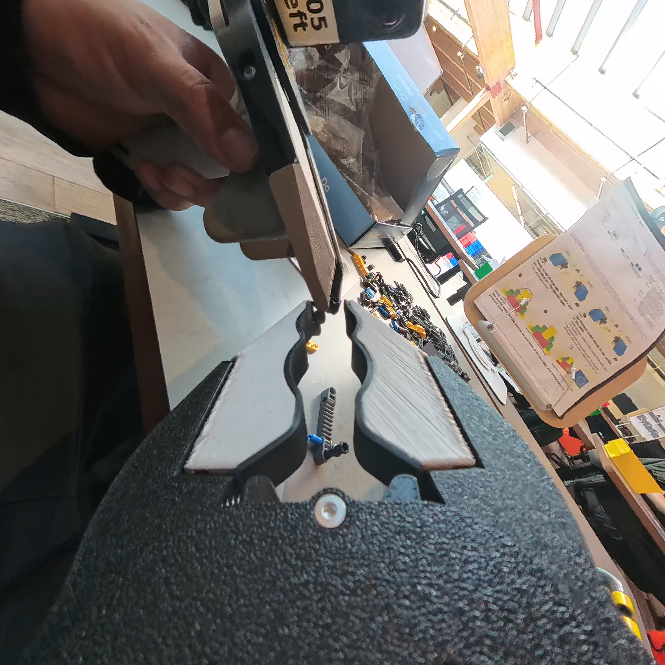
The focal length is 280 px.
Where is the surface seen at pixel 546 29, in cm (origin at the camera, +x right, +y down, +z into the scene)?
(349.9, -496.9, 457.2)

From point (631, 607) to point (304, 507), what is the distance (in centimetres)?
20.4

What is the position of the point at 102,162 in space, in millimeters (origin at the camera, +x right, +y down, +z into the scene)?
(-132, -98, 161)

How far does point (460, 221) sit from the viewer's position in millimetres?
2671

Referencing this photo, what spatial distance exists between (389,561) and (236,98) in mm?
186

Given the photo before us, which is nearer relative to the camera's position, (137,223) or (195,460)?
(195,460)

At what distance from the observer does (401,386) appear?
0.09 metres

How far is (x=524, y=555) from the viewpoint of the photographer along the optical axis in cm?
4.7

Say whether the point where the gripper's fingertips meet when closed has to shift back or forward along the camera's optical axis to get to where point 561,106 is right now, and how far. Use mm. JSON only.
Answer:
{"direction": "forward", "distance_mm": 4481}

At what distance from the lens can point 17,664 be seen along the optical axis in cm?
11.7

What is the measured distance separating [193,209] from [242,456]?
8.49 inches

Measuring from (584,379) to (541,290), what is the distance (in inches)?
7.71

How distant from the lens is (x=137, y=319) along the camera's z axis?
0.526 ft

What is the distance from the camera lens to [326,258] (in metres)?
0.14

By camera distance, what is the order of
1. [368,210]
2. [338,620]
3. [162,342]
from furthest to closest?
[368,210], [162,342], [338,620]

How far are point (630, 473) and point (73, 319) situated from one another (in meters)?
2.28

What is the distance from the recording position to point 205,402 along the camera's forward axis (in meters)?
0.08

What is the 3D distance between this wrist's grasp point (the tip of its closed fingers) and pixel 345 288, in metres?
0.19

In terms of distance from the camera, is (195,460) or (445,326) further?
(445,326)

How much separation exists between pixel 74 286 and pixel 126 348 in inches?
2.40

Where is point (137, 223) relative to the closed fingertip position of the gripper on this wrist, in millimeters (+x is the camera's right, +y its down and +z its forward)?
(-120, -53, 20)

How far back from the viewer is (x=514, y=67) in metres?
4.95

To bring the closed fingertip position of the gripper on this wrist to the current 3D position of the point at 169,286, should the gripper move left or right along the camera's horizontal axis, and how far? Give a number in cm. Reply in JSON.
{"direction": "left", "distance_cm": 9.6}

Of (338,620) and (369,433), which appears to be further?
(369,433)

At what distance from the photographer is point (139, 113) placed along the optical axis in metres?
0.14

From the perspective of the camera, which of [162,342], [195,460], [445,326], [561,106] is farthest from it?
[561,106]

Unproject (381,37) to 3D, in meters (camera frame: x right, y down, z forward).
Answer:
(0.027, -0.165, 0.156)
